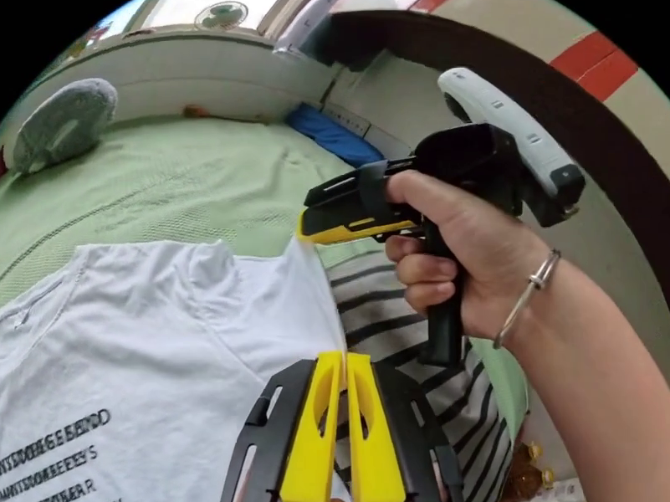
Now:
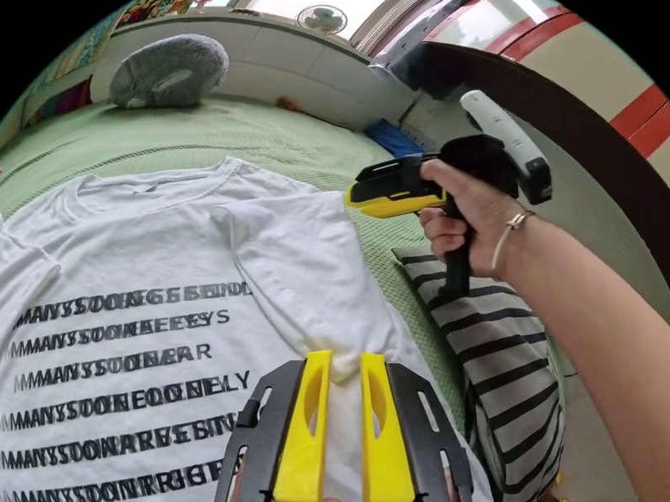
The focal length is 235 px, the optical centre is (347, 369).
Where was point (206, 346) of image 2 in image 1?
[91, 481]
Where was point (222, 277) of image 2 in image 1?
[85, 410]
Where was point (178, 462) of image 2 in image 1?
out of view
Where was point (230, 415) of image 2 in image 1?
out of view
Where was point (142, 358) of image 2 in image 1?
[60, 497]
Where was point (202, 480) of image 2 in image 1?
out of view
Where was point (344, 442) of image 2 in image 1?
out of view
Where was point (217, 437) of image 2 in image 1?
out of view
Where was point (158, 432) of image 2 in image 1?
out of view
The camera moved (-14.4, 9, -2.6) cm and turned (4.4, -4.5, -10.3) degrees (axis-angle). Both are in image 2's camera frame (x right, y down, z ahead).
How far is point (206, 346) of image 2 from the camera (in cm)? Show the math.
Match in image 1: (91, 481)
Lens distortion: too large to triangulate
Depth by eye ≈ 16.1 cm
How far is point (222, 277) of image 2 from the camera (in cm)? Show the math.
Match in image 1: (85, 410)
Lens distortion: too large to triangulate
Depth by eye ≈ 18.8 cm
